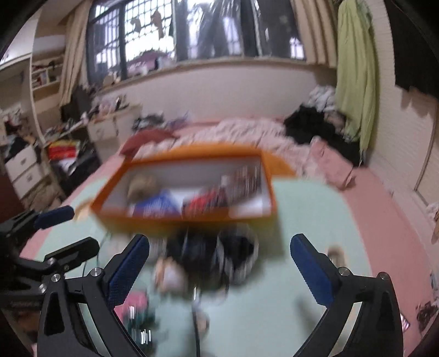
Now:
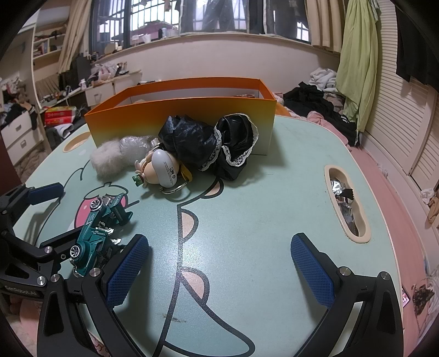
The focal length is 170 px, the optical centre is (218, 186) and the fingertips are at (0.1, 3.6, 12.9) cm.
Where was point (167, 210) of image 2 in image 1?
[184, 310]
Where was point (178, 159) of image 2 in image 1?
[187, 271]
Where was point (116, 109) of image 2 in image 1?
[124, 218]
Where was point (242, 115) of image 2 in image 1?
[242, 225]
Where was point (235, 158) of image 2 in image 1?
[238, 266]
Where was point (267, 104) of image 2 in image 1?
[266, 218]
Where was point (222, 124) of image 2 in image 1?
[224, 237]
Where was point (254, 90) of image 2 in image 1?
[255, 162]
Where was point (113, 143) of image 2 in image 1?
[124, 241]
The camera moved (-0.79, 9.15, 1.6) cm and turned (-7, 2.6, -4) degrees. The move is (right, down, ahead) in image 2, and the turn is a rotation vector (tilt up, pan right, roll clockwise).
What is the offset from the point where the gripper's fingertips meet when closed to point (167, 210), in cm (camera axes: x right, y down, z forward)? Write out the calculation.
Match in image 1: (184, 310)
Lens distortion: too large to triangulate
Depth by eye: about 14.1 cm
Right of the camera: about -4.4 cm
Down from the camera: about 2.0 cm
Offset = (right, down, depth) - fingertips = (-4.4, 2.0, 14.1) - (0.1, 3.6, 12.9) = (-4.5, -1.6, 1.2) cm
Between the fingers? no
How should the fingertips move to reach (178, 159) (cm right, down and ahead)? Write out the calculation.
Match in image 1: (187, 271)
Lens distortion: too large to triangulate
Depth by eye: about 15.0 cm
Right of the camera = (x - centre x) * depth / focal length = (178 - 218) * 15.0 / 170 = -3.5 cm
Down from the camera = (y - centre y) * depth / focal length = (159 - 186) * 15.0 / 170 = -2.4 cm
Offset = (right, down, depth) - fingertips = (-3.5, -2.4, 15.0) - (0.1, 3.6, 12.9) = (-3.6, -6.0, 2.1) cm
Between the fingers? no
